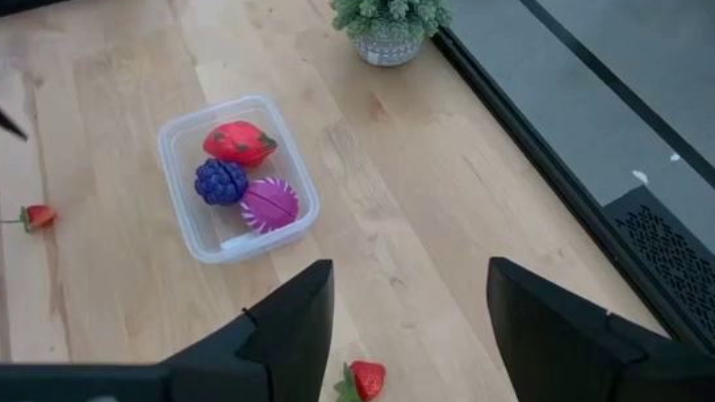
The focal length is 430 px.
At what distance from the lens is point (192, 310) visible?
0.392 m

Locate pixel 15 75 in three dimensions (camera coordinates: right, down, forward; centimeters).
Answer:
(-43.1, -15.8, 54.3)

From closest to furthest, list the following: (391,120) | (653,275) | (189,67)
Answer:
(653,275)
(391,120)
(189,67)

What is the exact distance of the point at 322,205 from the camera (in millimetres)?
447

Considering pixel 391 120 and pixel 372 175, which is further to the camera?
pixel 391 120

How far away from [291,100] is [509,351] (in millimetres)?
469

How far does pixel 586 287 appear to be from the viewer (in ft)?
1.303

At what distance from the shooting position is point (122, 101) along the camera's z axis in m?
0.521

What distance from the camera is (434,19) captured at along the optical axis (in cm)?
46.5

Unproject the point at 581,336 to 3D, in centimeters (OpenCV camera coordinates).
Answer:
(3.5, 2.1, 6.5)

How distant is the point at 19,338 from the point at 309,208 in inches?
11.07

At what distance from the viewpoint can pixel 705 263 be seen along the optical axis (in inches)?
36.76

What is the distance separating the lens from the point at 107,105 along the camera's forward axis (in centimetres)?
51.8

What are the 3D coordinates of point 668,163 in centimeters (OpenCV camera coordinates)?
(110.0, -13.3, 146.7)

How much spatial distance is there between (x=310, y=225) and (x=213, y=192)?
99mm

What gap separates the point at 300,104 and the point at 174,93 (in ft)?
0.515

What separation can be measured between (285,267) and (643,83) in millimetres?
1822

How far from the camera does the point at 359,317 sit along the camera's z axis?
387mm

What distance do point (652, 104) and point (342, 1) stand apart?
1.629 m

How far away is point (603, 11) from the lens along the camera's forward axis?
1.889 meters

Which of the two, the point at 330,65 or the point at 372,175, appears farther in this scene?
the point at 330,65

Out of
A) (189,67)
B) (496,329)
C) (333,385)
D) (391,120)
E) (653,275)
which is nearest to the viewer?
(496,329)

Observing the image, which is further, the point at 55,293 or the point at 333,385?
the point at 55,293
